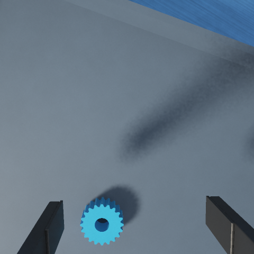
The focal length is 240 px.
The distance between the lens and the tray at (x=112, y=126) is 16 centimetres.
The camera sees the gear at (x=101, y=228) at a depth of 16 centimetres.
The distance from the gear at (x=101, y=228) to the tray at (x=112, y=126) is 7 centimetres.
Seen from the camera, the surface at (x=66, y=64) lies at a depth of 16 centimetres.
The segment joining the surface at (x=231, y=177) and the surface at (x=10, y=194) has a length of 16 centimetres.
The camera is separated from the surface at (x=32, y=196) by 17 centimetres.
